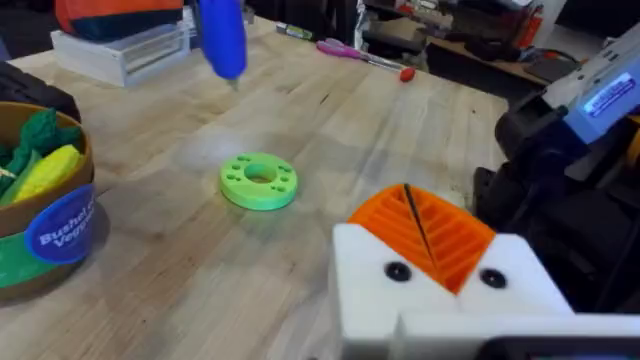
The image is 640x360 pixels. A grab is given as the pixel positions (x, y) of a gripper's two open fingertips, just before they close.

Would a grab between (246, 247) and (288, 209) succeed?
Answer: No

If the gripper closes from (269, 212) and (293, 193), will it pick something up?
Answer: No

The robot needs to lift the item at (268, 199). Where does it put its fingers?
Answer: [[223, 214], [263, 181]]

